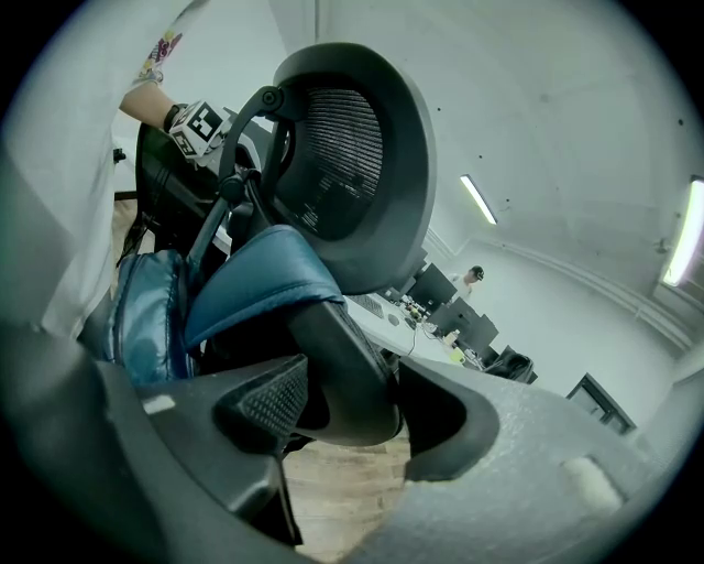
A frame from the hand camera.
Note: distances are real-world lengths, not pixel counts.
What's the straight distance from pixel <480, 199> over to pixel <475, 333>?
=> The distance is about 2.19 metres.
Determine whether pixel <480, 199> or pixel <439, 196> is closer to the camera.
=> Pixel <480, 199> is closer.
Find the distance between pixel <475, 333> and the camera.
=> About 1.34 metres from the camera.
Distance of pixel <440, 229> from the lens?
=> That's 3.50 metres.
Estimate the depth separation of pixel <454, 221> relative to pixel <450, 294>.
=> Depth difference is 1.85 metres.
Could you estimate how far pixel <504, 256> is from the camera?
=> Estimated at 2.68 metres.
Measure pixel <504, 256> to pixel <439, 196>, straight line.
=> About 1.89 metres, straight-line.
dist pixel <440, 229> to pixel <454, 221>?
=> 0.44 metres or so.
